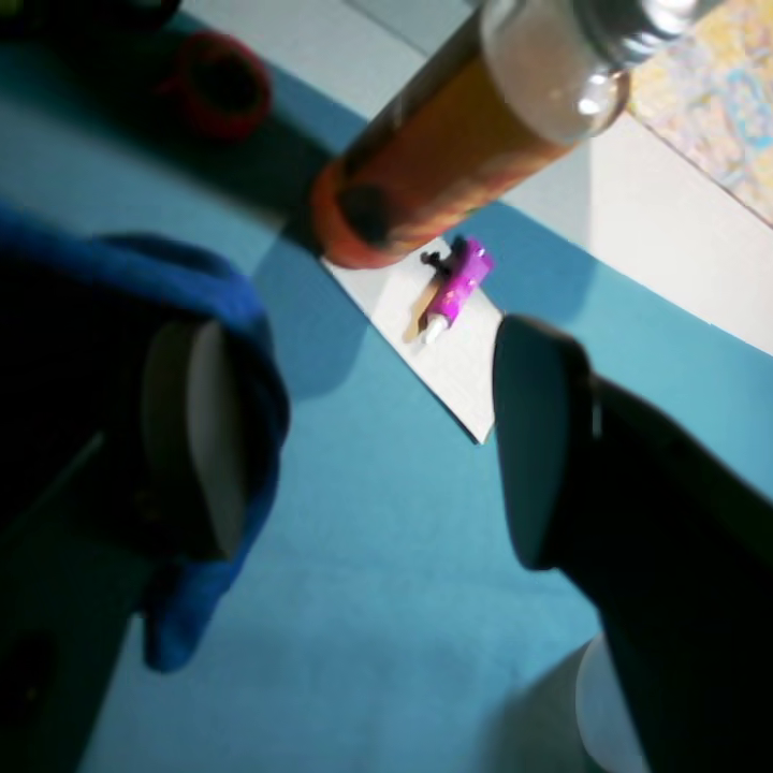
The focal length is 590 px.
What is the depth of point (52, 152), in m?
0.25
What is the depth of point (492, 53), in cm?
19.8
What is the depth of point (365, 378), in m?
0.31
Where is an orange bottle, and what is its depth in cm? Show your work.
Pixel: (453, 140)
Endpoints: (439, 48), (554, 163)
Apparent size = √((554 − 439)² + (163 − 48)²) = 163 px
True size ≈ 6.0 cm
Depth = focal length × true size ÷ apparent size = 590 × 6.0 ÷ 163 = 21.7 cm
